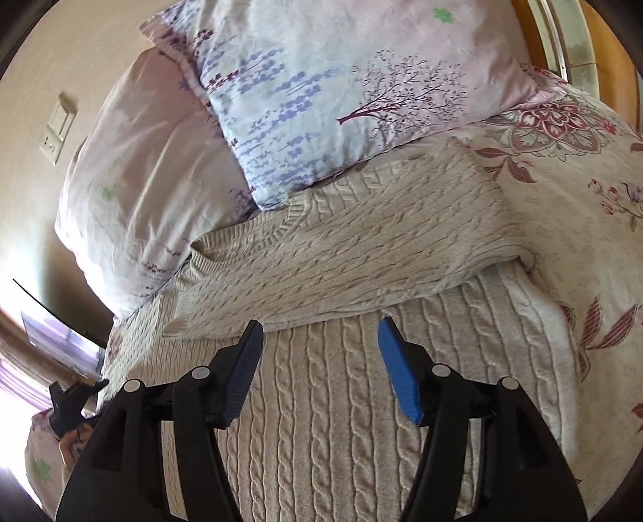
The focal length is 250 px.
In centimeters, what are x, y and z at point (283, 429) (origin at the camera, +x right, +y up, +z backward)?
(-2.7, -12.0, -14.5)

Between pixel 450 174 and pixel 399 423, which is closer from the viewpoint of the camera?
pixel 399 423

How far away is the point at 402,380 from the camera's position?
7.9 centimetres

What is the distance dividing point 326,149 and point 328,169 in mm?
26

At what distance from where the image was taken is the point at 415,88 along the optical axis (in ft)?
0.613

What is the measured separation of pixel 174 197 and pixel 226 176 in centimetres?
8.4

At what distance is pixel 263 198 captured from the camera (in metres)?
0.310

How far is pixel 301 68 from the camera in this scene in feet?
0.655

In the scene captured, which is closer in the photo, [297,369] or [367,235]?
[297,369]

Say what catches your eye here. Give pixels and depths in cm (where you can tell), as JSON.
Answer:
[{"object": "floral-printed bedspread", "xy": [583, 193]}, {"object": "cream cable-knit sweater", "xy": [362, 361]}, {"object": "dark tree", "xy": [365, 108], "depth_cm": 21.2}]

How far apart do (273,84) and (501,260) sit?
267 millimetres

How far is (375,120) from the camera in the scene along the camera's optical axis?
0.719ft

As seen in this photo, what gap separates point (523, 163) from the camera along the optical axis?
0.153 meters

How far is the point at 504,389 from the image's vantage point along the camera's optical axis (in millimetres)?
57

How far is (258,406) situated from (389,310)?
0.412 ft

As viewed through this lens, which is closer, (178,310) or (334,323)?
(334,323)

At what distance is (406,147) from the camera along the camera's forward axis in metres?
0.242

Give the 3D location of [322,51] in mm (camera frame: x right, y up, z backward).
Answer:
(2, 213, -185)
